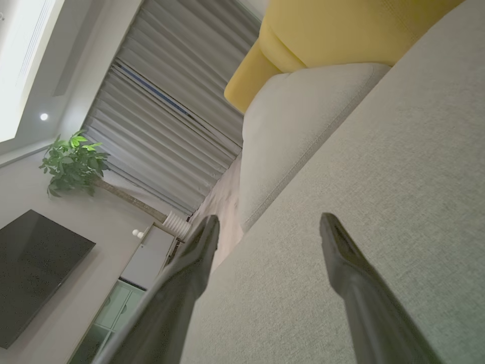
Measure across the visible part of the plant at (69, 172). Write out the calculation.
True size ≈ 79.0 cm
Opposite edges: (57, 197), (87, 140)
Size in pixels = √((87 - 57)² + (197 - 140)²) = 64 px
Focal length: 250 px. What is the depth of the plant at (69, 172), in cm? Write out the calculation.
Distance = focal length × true size / size in pixels = 250 × 79.0 / 64 = 308.6 cm
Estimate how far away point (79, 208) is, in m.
3.00
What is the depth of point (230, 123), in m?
3.65
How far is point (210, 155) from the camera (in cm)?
384.2
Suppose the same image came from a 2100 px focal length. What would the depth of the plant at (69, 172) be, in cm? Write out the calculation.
Distance = focal length × true size / size in pixels = 2100 × 79.0 / 64 = 2592.2 cm
